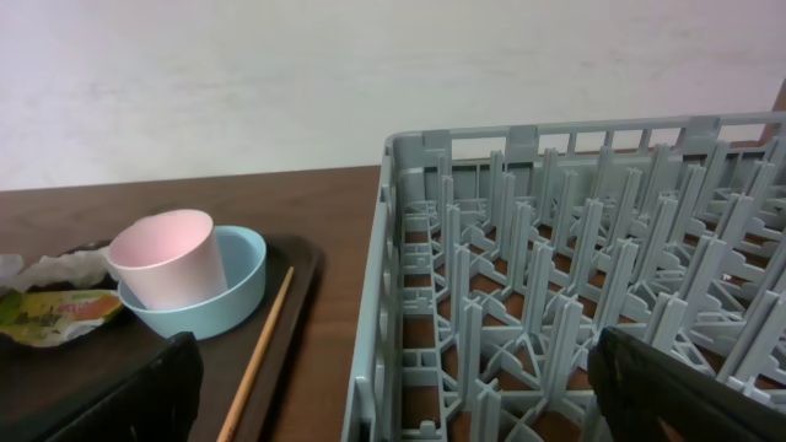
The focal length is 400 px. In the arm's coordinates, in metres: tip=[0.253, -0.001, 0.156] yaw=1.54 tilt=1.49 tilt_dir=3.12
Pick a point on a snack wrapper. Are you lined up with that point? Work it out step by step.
Snack wrapper: at (55, 311)
Spot straight below the gripper: below the picture
Error right in the picture ≈ -0.306 m
Error up in the picture ≈ 0.192 m
Picture right, in the arm's axes = (cos(yaw), sin(yaw)) = (cos(1.54), sin(1.54)) = (0.031, 1.000)
Picture up, in the arm's axes = (-sin(yaw), cos(yaw)) = (-1.000, 0.031)
Move = error right × picture right + error up × picture up = -0.306 × (0.031, 1.000) + 0.192 × (-1.000, 0.031) = (-0.201, -0.300) m
Target = tip + move = (0.253, -0.001) + (-0.201, -0.300) = (0.052, -0.301) m
Length of the move = √((-0.201)² + (-0.300)²) = 0.361 m
Lined up (within 0.02 m)? 0.361 ≥ 0.02, so no
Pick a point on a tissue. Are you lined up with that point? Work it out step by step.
Tissue: at (36, 270)
Spot straight below the gripper: below the picture
Error right in the picture ≈ -0.356 m
Error up in the picture ≈ 0.238 m
Picture right, in the arm's axes = (cos(yaw), sin(yaw)) = (cos(1.54), sin(1.54)) = (0.031, 1.000)
Picture up, in the arm's axes = (-sin(yaw), cos(yaw)) = (-1.000, 0.031)
Move = error right × picture right + error up × picture up = -0.356 × (0.031, 1.000) + 0.238 × (-1.000, 0.031) = (-0.249, -0.349) m
Target = tip + move = (0.253, -0.001) + (-0.249, -0.349) = (0.004, -0.350) m
Length of the move = √((-0.249)² + (-0.349)²) = 0.429 m
Lined up (within 0.02 m)? 0.429 ≥ 0.02, so no
